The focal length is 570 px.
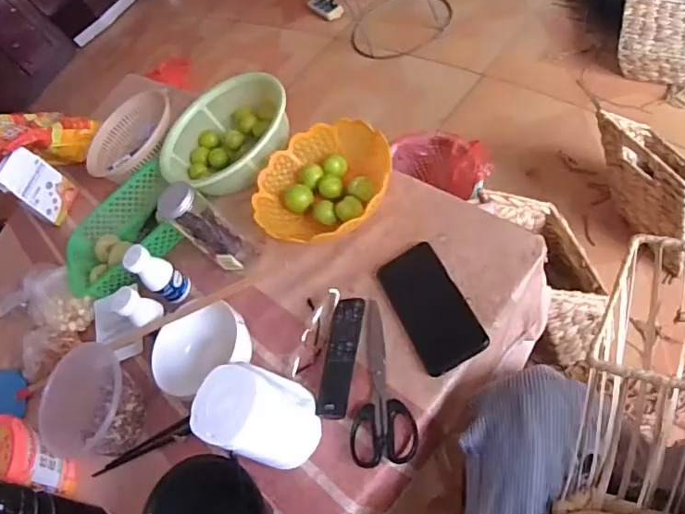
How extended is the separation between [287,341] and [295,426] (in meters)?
0.141

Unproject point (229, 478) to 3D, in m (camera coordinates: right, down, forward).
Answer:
(-0.127, 0.251, 0.603)

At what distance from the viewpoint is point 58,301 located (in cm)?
89.4

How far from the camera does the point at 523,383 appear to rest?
1.757ft

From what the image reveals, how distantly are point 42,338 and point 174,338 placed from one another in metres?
0.300

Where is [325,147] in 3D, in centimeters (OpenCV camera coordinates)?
(-2.4, -15.8, 81.1)

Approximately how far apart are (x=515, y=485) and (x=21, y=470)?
0.627 m

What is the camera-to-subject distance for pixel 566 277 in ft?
3.311

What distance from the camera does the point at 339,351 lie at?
2.129ft

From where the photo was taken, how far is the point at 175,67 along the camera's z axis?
194.7 centimetres

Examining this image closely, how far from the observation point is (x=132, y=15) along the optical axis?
9.043 feet

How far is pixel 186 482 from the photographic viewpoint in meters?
0.587

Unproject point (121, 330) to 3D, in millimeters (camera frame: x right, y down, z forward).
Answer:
(-340, 110, 827)

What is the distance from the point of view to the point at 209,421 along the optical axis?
0.542 metres

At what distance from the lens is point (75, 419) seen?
714 mm
